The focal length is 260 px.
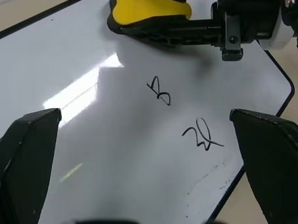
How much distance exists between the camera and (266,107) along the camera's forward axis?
24.8 cm

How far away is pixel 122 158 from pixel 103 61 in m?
0.070

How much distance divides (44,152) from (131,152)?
0.317 ft

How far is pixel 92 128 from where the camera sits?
0.550 feet

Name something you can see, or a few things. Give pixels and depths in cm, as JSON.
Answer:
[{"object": "eraser", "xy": [149, 3], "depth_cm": 19.3}]

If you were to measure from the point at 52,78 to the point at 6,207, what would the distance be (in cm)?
11.0

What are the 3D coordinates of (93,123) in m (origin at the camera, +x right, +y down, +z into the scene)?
(-0.037, 0.007, 0.169)

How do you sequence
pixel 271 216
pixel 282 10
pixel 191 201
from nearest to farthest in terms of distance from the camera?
1. pixel 271 216
2. pixel 282 10
3. pixel 191 201

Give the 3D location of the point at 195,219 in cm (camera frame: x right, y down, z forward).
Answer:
(3.2, 7.4, 18.7)

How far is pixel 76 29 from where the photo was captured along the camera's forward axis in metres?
0.182

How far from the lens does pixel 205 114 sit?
0.214 metres

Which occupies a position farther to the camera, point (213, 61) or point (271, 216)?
point (213, 61)

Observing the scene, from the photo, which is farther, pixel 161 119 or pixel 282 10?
pixel 161 119

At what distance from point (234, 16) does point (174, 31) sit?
4.2cm

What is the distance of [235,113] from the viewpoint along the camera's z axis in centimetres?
10.9

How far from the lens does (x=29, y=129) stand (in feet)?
0.235

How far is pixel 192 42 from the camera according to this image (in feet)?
0.633

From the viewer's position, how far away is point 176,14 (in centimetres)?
18.9
